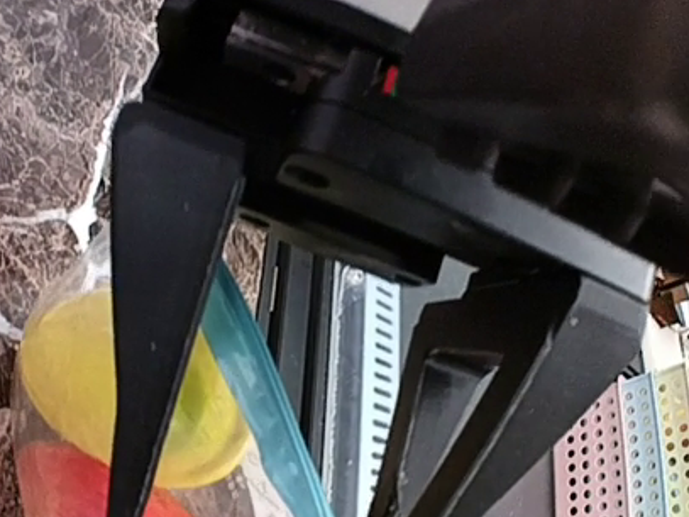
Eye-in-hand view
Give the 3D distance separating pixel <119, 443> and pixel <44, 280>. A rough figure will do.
18 cm
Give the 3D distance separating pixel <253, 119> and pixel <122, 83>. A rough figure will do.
25 cm
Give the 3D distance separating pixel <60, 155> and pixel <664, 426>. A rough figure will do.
53 cm
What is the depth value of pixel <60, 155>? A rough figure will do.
26 cm
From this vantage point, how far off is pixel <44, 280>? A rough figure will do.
23 cm
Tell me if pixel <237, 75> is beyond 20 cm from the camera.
nope
